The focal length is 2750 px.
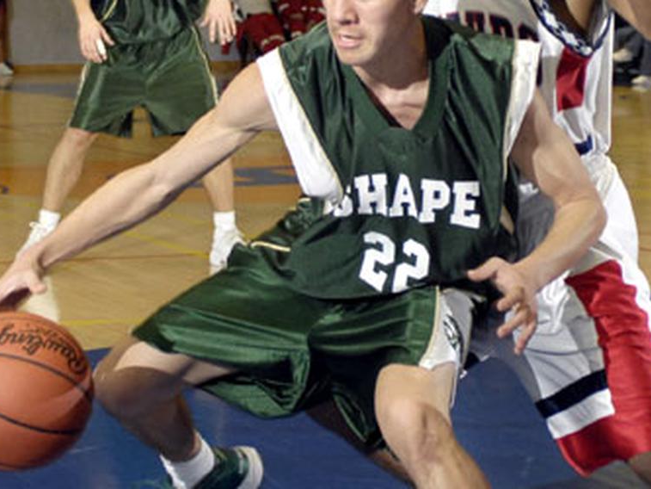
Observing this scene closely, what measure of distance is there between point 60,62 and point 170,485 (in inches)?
1204

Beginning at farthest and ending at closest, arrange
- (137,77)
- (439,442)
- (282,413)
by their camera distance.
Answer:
(137,77)
(282,413)
(439,442)

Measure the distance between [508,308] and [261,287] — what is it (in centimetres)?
111

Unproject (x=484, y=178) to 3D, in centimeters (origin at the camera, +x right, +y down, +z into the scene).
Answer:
(34, -14, 588)

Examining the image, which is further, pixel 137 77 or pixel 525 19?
pixel 137 77

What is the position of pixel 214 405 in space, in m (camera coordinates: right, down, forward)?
(-0.33, 0.48, 8.22)

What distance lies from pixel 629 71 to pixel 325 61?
27658 mm

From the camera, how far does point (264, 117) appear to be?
6030 mm

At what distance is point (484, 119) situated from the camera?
5880 mm

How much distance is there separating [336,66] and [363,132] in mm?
177

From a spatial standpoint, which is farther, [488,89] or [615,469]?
[615,469]

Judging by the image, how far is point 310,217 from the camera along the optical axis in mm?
6438

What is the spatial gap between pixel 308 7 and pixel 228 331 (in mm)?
23276

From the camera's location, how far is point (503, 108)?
5859 mm

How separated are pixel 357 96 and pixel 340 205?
243 mm

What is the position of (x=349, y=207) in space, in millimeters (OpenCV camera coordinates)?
(52, -81, 5993)

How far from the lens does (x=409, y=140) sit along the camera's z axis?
19.3 feet

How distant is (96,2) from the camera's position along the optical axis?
12.1m

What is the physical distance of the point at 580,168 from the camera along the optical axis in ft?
19.2

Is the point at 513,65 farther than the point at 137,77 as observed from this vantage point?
No

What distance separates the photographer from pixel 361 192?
234 inches

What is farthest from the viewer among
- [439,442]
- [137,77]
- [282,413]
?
[137,77]

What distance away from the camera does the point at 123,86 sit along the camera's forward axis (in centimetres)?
1222
